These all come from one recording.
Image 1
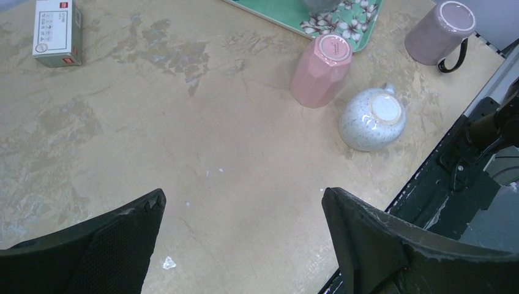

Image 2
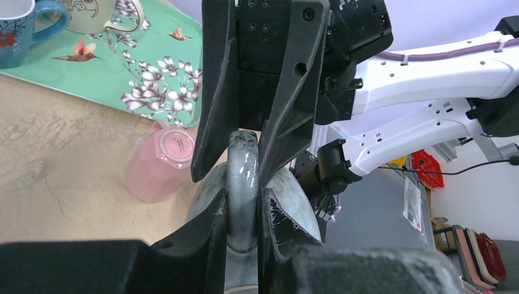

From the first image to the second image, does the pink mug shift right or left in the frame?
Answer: left
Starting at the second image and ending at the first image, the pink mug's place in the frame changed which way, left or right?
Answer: right
